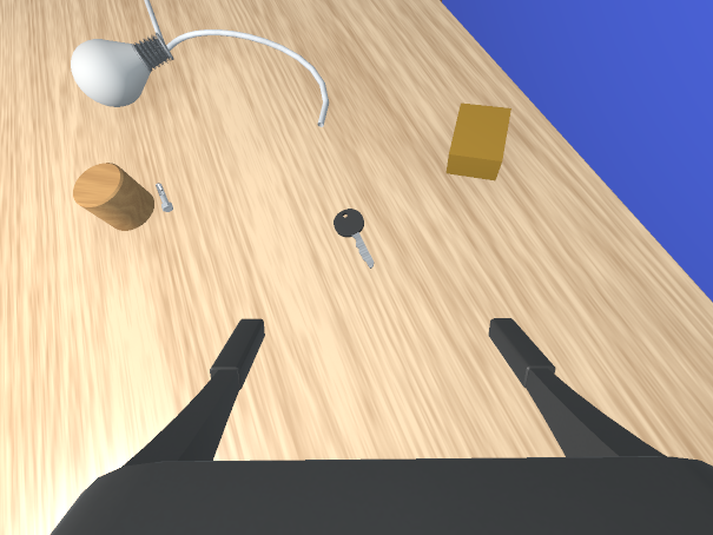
The key located at (x=352, y=230) and the cylinder located at (x=113, y=197), which one is more close to the robot fingers? Return JSON. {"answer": "key"}
pointing at the point at (x=457, y=170): required horizontal and vertical move
In cm, please. Return JSON. Count left and down as positive. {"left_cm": -7.2, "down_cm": -4.7}
In the wrist camera image, what side-to-side and up-down translation aligns the tool tip with the bulb located at (x=117, y=68), in cm? Return JSON. Use signs: + is left and down. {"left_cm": 21.9, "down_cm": -12.9}
How far in the gripper's pointing direction does the bulb located at (x=117, y=68) lie beyond the fingertips, in cm? Return JSON. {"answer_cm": 24.2}
what correction lines the end effector up with the block located at (x=479, y=141)? horizontal and vertical
In cm, please. Return JSON. Count left and down as positive. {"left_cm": -8.4, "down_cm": -6.8}
does the tool need to go right to center on the point at (x=138, y=284)
Return JSON. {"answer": false}
I'm trying to aim at the bolt located at (x=164, y=199) — tell me the sideways and up/down shift. In cm, please. Return JSON. Positive means left and down. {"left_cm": 16.8, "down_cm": -2.2}
side-to-side offset of the point at (x=67, y=327) from fingertips
In cm, please. Return JSON. Positive means left. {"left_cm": 22.8}
